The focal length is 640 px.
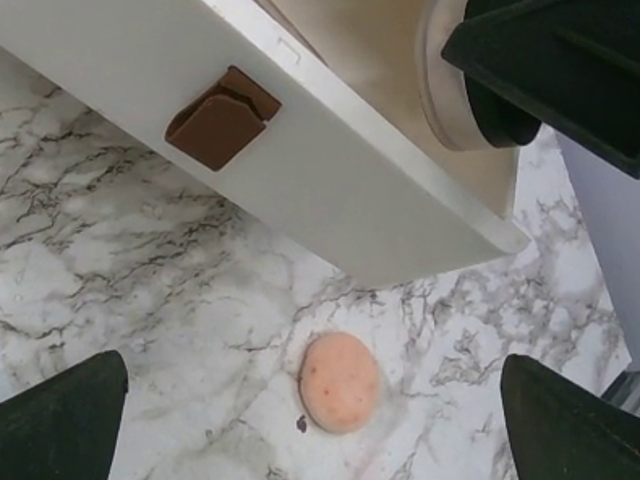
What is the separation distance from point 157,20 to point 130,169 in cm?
14.8

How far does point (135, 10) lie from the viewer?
186mm

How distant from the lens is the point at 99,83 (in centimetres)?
21.6

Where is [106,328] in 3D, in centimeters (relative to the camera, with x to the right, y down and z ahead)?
(-9.8, 4.1, 29.3)

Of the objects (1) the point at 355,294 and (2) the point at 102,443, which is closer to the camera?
(2) the point at 102,443

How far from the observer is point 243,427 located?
327mm

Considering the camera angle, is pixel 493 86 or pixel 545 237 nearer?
pixel 493 86

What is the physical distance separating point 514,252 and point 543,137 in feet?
1.448

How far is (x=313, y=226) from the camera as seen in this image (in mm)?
266

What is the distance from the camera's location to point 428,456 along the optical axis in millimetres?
416

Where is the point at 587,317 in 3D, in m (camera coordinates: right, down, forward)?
(0.269, 0.078, 0.625)

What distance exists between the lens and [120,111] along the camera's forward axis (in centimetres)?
22.6

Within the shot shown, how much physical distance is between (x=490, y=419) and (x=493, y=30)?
34.5cm

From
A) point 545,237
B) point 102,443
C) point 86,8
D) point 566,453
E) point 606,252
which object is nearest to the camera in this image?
point 566,453

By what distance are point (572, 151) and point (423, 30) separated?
51.4 cm

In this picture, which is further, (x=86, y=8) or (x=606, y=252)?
(x=606, y=252)

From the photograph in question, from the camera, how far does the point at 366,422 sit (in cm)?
37.4

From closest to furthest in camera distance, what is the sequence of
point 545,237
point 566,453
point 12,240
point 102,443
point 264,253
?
point 566,453
point 102,443
point 12,240
point 264,253
point 545,237

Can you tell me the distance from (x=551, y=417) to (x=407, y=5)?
0.274 m

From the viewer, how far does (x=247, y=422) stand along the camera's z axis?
329 millimetres

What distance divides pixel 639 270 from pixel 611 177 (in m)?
0.104

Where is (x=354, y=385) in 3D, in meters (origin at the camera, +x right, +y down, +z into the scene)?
(0.020, 0.085, 0.367)

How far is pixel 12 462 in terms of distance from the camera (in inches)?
3.81
